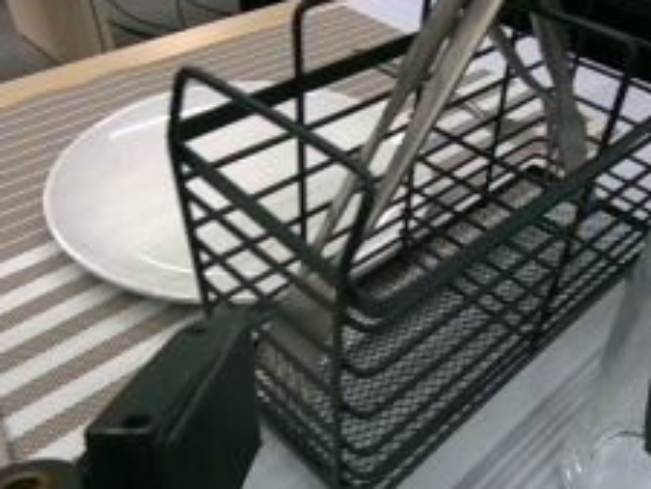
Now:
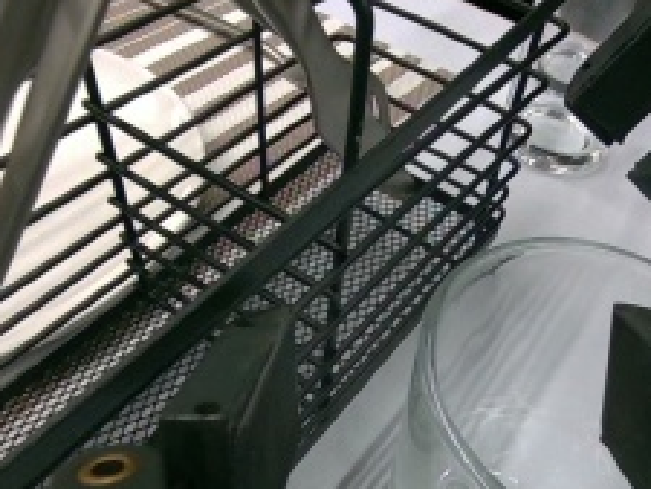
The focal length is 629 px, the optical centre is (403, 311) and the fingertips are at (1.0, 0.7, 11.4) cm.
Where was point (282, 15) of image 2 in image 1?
[554, 59]
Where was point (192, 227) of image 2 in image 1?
[439, 213]
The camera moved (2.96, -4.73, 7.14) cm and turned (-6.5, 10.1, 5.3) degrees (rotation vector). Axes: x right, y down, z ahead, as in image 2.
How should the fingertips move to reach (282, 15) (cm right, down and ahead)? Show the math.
Same point in image 1: (554, 59)
Lens distortion: small
Corrected for the turn = (554, 59) rotated by (6.5, -10.1, -5.3) degrees = (418, -29)
Disparity in x = 418 − 282 = 136 px
Pixels from centre = 418 − 403 = 15 px
Depth = (focal length × move right − pixels from centre × move ahead) ÷ disparity = (629 × 2.96 − 15 × 7.14) ÷ 136 = (1861.84 − 107.1) ÷ 136 = 1754.74 ÷ 136 = 12.9 cm
Right of the camera = (x − centre x) × depth ÷ focal length = (282 − 403) × 12.9 ÷ 629 = -2.5 cm
Down from the camera = (y − centre y) × depth ÷ focal length = (15 − 311) × 12.9 ÷ 629 = -6.1 cm
From the fingertips = (right, down, depth) − fingertips = (-2.5, -6.1, 12.9) − (1.0, 0.7, 11.4) = (-3.5, -6.8, 1.5) cm
Would closing now pinch that exact spot? no
